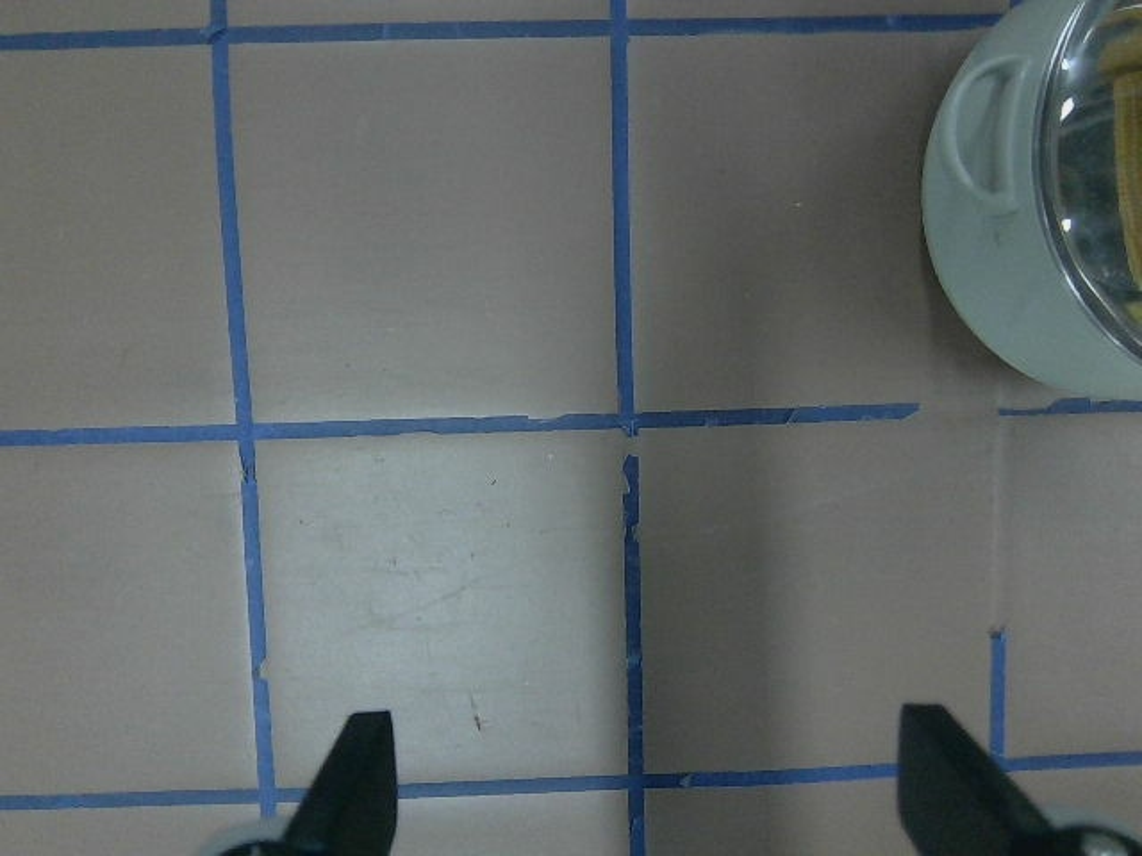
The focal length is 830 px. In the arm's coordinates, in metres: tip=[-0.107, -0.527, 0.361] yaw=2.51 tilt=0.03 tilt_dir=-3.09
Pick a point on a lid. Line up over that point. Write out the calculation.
Lid: pixel (1092, 106)
Spot straight below the gripper: (582, 472)
Gap right in the picture ≈ 0.231 m
Gap up in the picture ≈ 0.184 m
Picture right, in the arm's axes = (cos(yaw), sin(yaw)) = (cos(2.51), sin(2.51)) = (-0.807, 0.590)
Picture up, in the arm's axes = (-sin(yaw), cos(yaw)) = (-0.590, -0.807)
Move = gap right · picture right + gap up · picture up = 0.231 · (-0.807, 0.590) + 0.184 · (-0.590, -0.807) = (-0.295, -0.012) m
New position = tip + move = (-0.107, -0.527) + (-0.295, -0.012) = (-0.402, -0.539) m
Distance to move = √((-0.295)² + (-0.012)²) = 0.295 m
Already lined up (within 0.02 m)? 0.295 ≥ 0.02, so no
